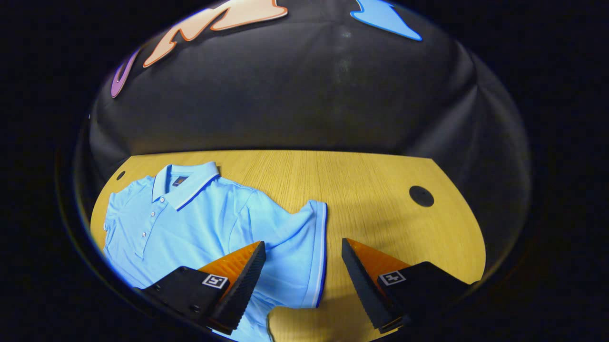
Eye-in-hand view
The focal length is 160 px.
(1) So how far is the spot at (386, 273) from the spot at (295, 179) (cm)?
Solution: 20.5 centimetres.
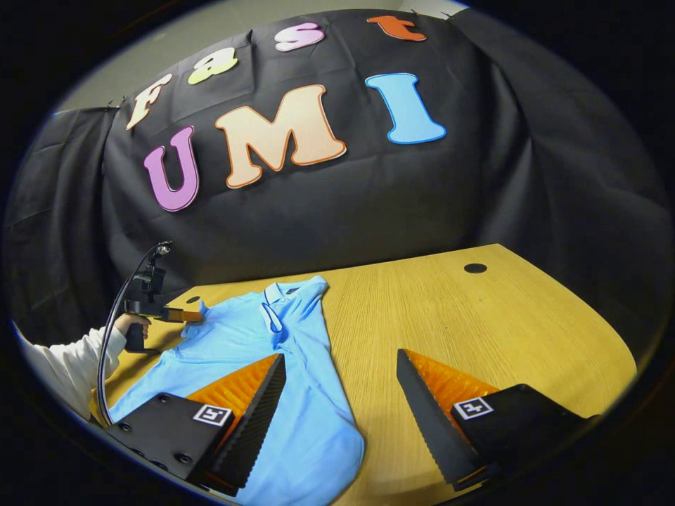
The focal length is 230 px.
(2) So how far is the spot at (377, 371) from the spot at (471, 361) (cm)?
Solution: 12.1 centimetres.
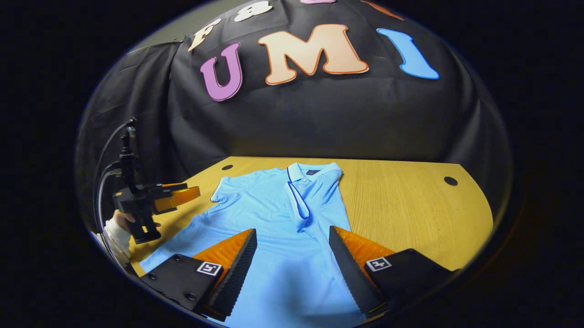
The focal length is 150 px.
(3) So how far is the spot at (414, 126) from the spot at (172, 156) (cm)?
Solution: 128.8 centimetres.
